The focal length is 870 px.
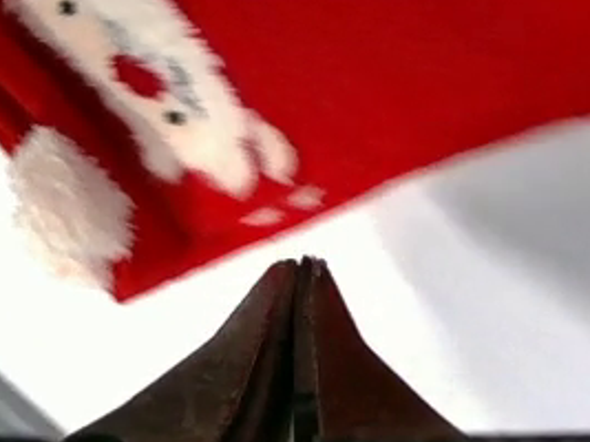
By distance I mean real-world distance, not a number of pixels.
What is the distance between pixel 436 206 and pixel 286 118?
0.04m

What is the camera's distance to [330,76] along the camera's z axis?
0.15m

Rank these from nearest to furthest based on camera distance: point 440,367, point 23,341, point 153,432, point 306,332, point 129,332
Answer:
point 153,432, point 306,332, point 440,367, point 129,332, point 23,341

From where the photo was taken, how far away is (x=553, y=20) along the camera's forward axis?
0.425 ft

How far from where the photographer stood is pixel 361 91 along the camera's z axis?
151 mm

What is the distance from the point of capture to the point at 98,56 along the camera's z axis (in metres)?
0.17

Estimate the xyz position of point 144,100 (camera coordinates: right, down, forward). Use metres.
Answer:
(-0.030, -0.024, 0.174)

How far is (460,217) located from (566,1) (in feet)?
0.19

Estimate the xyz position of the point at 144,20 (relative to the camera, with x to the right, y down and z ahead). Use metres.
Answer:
(-0.028, -0.037, 0.160)

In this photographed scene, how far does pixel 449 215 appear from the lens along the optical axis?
17.3 cm

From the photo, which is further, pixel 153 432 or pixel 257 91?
pixel 257 91

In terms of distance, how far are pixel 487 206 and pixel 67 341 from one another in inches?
5.97

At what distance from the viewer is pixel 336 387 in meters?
0.09

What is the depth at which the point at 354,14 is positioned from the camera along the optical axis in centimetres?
14.0

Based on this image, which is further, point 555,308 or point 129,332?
point 129,332

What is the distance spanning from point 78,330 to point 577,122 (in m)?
0.17

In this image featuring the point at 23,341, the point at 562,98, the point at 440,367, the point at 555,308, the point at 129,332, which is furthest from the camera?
the point at 23,341

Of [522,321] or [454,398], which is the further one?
[454,398]

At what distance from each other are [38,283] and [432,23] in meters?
0.16

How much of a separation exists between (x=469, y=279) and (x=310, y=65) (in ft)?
0.20

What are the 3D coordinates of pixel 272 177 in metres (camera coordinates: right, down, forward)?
(-0.004, -0.009, 0.173)

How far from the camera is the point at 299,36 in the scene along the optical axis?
0.15m

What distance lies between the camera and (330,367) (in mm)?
98
